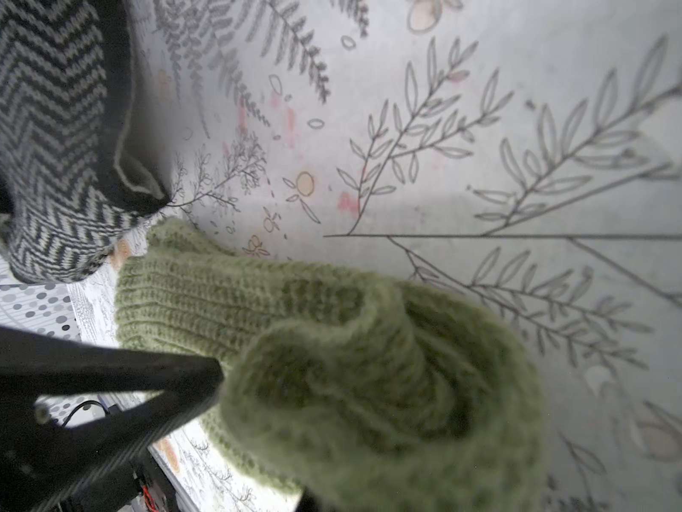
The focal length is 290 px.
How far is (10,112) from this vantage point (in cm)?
16.6

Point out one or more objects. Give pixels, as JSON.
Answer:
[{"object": "green scarf", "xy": [339, 354]}]

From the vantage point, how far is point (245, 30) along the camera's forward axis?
105 millimetres

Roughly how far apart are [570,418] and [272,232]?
10.9 cm

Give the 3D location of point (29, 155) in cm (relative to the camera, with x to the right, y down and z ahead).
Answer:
(-18.0, -5.4, 16.8)

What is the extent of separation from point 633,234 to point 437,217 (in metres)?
0.038

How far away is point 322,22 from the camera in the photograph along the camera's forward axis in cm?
8.5

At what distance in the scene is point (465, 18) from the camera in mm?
63

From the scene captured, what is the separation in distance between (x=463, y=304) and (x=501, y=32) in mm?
58

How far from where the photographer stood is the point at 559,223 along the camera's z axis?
0.198 ft

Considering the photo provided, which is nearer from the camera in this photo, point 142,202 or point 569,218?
point 569,218

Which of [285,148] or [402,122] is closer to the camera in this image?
[402,122]

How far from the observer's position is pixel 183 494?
0.315m

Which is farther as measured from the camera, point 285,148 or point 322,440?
point 285,148

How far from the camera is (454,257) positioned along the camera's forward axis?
2.99 inches

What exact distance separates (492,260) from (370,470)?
0.179 ft

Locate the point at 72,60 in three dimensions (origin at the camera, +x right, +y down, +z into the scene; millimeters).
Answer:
(-147, -99, 159)

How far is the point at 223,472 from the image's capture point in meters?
0.222
